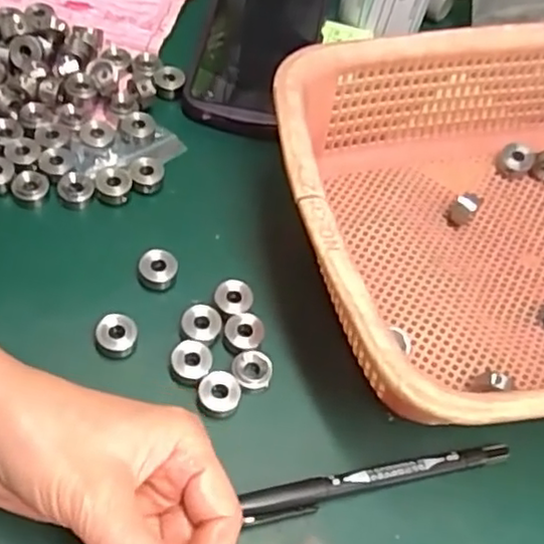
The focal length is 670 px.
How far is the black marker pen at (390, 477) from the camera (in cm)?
30.1
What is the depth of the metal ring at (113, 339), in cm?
32.2
